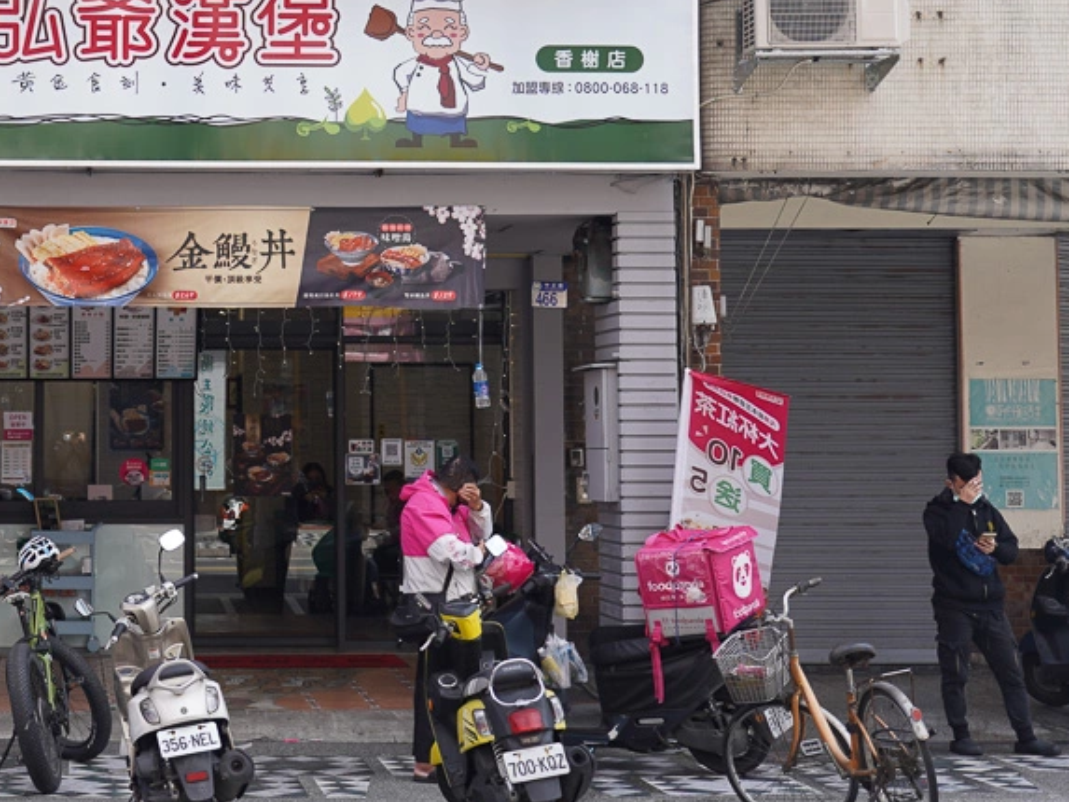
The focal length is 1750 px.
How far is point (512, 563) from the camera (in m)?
10.031
